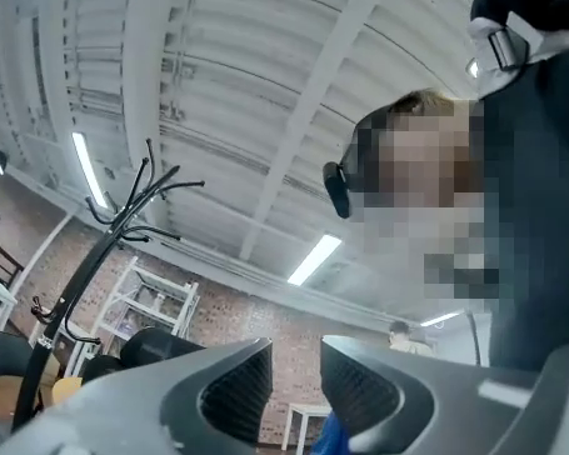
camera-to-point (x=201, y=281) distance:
2.64 meters
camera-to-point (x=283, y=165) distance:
1.70 meters
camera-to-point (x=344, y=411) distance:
0.07 meters
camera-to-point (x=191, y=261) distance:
2.74 meters
